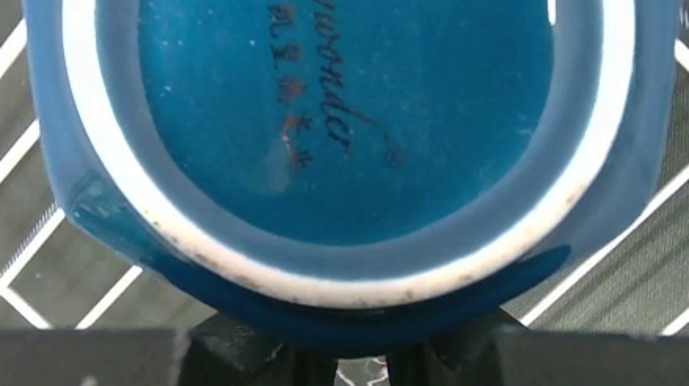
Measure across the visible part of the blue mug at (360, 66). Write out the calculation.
True size ≈ 7.9 cm
Edge pixels: (32, 66), (672, 66)
Size in pixels = 672 - 32 = 640 px
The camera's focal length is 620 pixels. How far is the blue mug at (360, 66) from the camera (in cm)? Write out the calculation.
Distance = focal length · true size / size in pixels = 620 · 7.9 / 640 = 7.7 cm
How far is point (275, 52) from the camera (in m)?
0.074
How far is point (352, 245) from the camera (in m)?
0.074
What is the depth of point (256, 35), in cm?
7.4
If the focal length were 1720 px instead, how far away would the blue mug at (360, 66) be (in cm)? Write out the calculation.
Distance = focal length · true size / size in pixels = 1720 · 7.9 / 640 = 21.2 cm
